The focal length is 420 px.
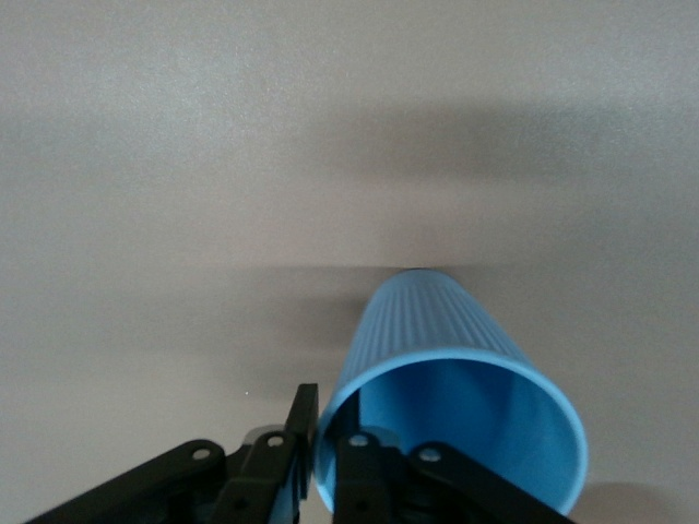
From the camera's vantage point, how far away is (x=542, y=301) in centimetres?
21.8

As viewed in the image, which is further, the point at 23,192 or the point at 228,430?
the point at 228,430

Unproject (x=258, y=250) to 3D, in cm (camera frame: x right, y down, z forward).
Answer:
(-4.7, -0.8, 21.2)

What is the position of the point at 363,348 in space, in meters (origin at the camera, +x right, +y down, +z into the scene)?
(0.003, 0.027, 0.142)

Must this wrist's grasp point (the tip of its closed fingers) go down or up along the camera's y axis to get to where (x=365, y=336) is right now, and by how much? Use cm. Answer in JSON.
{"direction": "up", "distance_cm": 3.7}

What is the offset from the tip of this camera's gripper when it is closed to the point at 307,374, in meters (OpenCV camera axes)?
(-0.015, -0.002, 0.071)

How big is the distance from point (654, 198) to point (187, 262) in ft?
0.76

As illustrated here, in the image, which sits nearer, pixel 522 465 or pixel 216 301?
pixel 522 465

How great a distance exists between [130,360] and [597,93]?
0.27m

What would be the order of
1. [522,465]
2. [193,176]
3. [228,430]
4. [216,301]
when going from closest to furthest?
[522,465] < [193,176] < [216,301] < [228,430]

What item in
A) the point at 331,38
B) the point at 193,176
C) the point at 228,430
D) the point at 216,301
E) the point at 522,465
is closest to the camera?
the point at 522,465

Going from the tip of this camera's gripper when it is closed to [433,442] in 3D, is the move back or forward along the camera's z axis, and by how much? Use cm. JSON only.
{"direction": "back", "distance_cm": 5.1}

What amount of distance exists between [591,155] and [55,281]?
10.75 inches

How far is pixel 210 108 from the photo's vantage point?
190 mm

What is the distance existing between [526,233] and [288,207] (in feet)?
0.38

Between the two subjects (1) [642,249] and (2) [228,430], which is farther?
(2) [228,430]

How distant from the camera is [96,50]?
183 millimetres

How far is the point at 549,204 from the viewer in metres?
0.20

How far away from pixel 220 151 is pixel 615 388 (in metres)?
0.24

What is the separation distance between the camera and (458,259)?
21.2 cm

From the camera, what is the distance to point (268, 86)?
0.613ft

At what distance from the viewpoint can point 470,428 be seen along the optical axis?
0.18 meters

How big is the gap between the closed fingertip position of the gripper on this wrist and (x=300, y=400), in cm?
2.5

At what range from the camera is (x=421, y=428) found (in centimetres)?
19.5

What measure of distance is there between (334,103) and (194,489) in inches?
6.17

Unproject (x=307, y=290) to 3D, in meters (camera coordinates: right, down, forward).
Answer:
(-0.023, 0.012, 0.219)

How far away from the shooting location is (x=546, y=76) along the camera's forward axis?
18.4 cm
